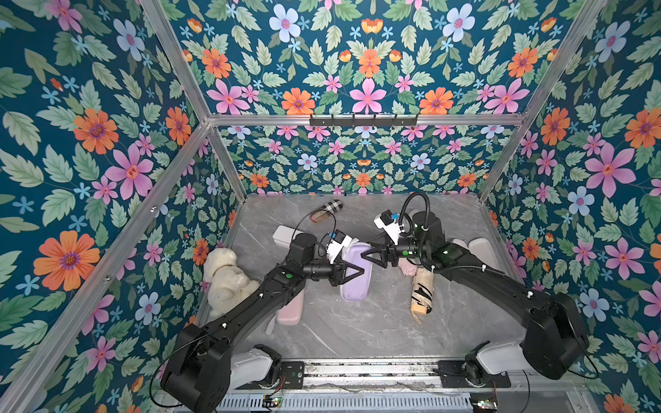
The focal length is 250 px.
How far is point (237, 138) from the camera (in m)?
1.03
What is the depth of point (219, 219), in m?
1.09
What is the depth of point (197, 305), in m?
0.93
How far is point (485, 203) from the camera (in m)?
1.26
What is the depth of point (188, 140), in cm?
86.0
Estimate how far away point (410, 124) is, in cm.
94.7
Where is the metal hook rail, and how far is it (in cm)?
(332, 122), 93.6 cm
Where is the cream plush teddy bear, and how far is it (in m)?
(229, 287), 0.827 m
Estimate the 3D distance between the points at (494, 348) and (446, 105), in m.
0.80
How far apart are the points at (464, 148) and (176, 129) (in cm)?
107.9
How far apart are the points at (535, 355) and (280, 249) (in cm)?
85.5
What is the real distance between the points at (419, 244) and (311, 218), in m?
0.58
